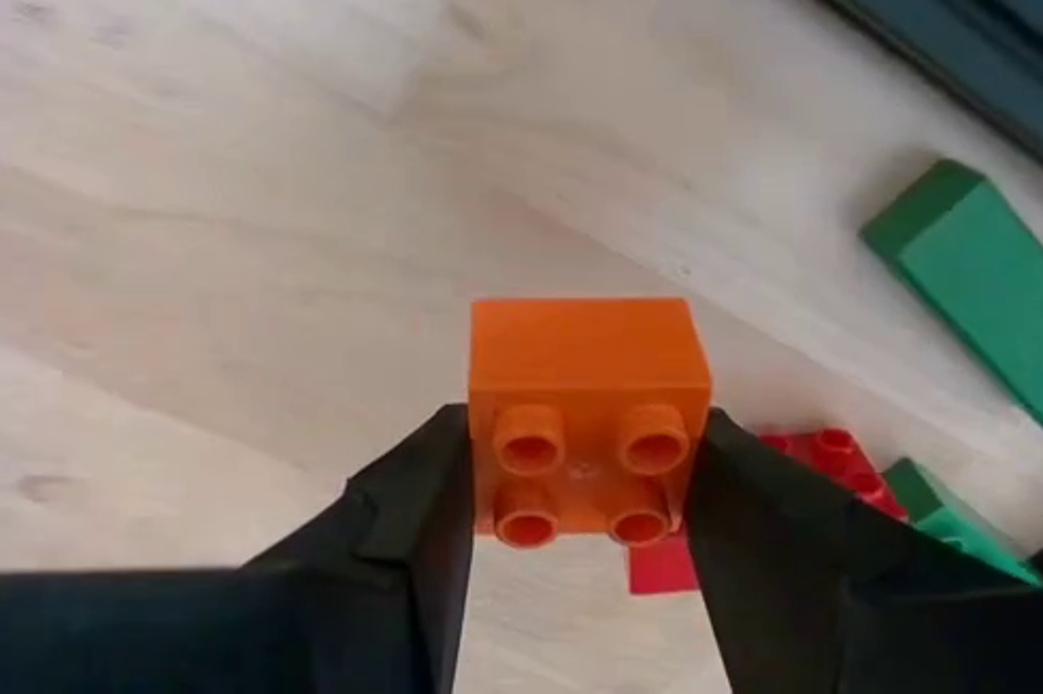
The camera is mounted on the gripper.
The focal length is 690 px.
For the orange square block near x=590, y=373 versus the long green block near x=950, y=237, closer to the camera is the orange square block.
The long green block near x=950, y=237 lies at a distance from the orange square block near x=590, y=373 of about 0.10 m.
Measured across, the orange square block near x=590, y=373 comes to 0.03 m.
